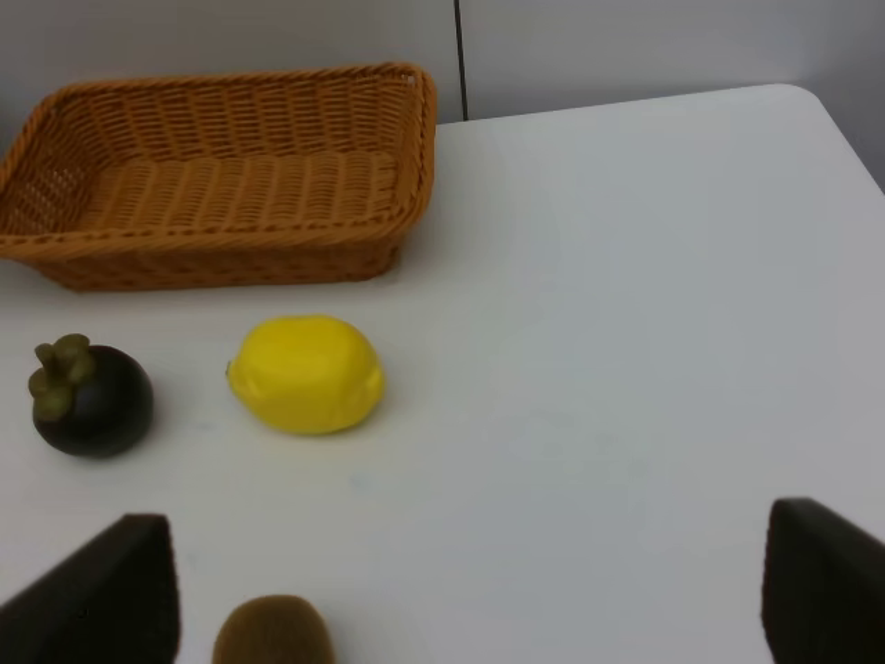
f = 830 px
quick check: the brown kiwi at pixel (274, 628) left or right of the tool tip Left.
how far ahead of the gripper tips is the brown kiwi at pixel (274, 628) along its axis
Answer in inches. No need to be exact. 7 in.
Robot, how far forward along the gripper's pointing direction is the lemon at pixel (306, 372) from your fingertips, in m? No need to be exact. 0.30 m.
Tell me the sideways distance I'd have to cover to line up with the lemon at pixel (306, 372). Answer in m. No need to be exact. 0.07 m left.
